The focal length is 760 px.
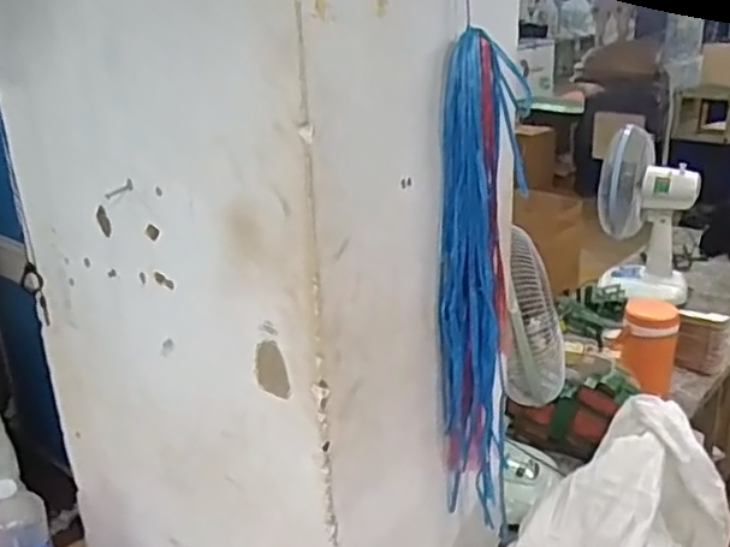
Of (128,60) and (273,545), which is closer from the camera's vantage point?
(128,60)

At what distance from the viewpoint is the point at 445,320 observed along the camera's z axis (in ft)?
3.438

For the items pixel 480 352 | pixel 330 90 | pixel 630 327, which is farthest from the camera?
pixel 630 327

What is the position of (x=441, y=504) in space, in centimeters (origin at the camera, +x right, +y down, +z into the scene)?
(12.0, 36.0, 119.0)

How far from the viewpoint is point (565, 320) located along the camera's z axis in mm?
2184

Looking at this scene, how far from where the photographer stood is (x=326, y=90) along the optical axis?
0.773 metres

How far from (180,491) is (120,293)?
1.132 feet

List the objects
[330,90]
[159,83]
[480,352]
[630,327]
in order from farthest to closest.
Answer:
1. [630,327]
2. [480,352]
3. [159,83]
4. [330,90]

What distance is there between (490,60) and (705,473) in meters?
0.712

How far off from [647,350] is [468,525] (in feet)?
2.602

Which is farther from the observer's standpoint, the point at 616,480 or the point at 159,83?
the point at 616,480

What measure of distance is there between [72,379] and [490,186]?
75.7cm

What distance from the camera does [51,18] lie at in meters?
0.943

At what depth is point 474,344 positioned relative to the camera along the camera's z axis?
1.065 meters

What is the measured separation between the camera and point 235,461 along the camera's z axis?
1.066 metres

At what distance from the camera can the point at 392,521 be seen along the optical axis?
1087mm

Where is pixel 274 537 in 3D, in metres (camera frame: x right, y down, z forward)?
(-0.128, 0.375, 1.080)

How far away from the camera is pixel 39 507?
3.825 feet

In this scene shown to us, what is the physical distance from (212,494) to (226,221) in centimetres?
48.4

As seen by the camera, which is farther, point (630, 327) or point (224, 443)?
point (630, 327)

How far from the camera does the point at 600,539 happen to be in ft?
3.644

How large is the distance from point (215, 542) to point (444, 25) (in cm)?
85.8

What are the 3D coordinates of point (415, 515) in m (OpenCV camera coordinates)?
(0.075, 0.359, 1.135)
